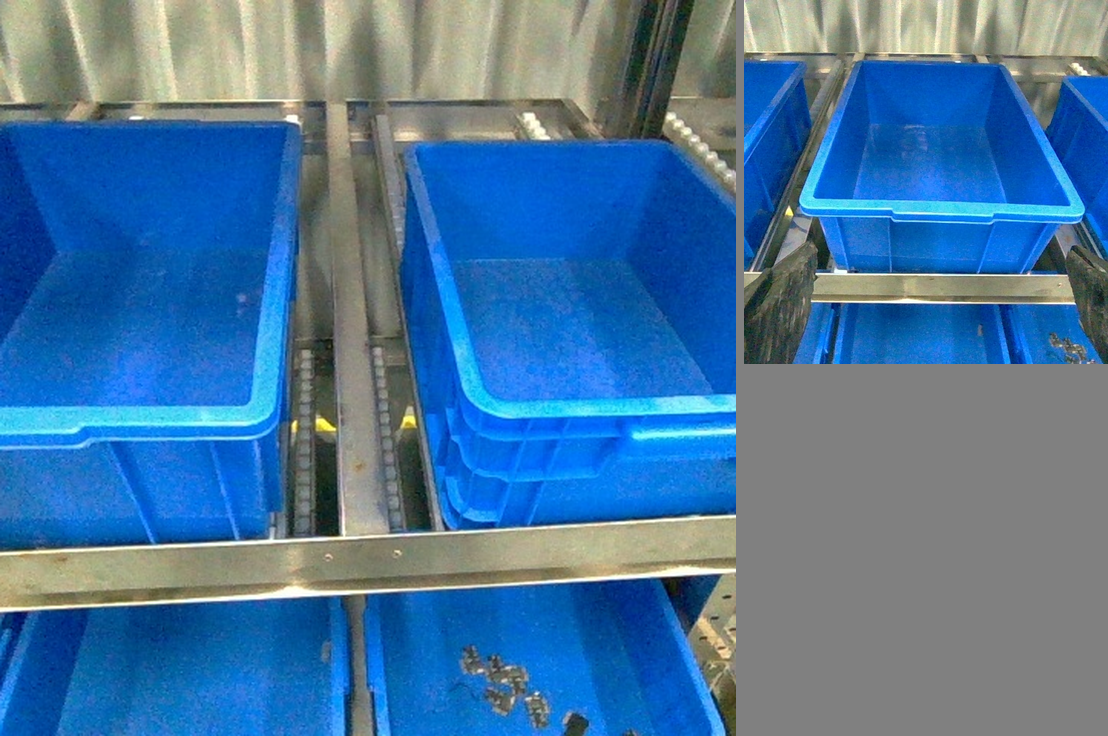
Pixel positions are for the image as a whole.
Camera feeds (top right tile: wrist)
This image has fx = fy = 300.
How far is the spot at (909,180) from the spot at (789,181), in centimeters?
roughly 24.7 centimeters

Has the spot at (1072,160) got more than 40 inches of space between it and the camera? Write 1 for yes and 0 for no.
0

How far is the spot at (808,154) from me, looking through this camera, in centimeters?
roughly 65.2 centimeters

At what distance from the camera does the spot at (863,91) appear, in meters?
roughly 0.742 meters

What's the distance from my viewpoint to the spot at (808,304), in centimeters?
roughly 7.9 centimeters

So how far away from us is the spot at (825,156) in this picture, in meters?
roughly 0.441 meters

